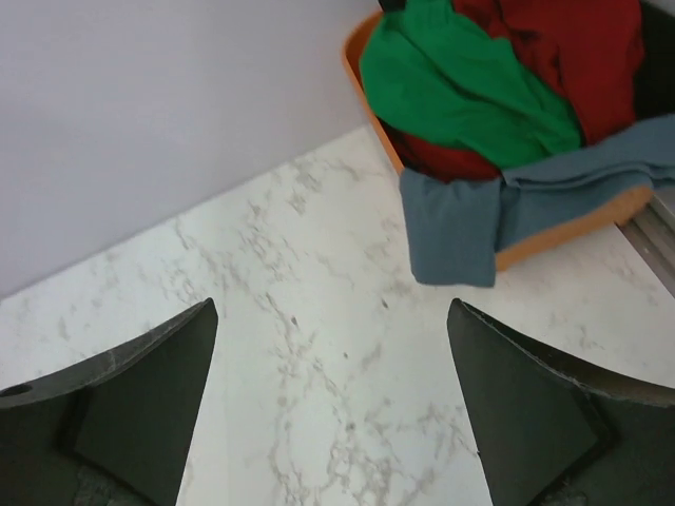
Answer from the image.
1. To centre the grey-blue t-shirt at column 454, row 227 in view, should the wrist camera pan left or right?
right
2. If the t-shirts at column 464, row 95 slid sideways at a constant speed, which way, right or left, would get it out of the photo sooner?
right
